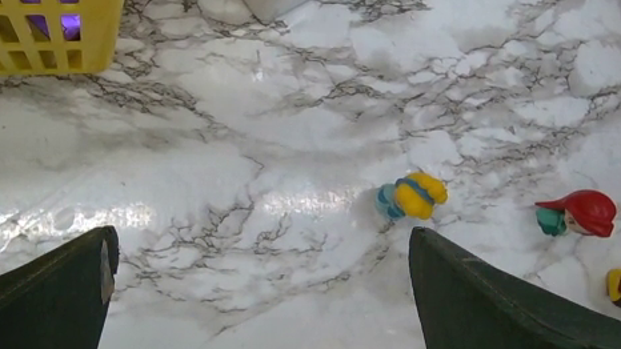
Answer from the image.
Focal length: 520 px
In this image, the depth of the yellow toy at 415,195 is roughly 33.3 cm.
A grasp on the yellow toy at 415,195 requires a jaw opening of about 2.8 cm.
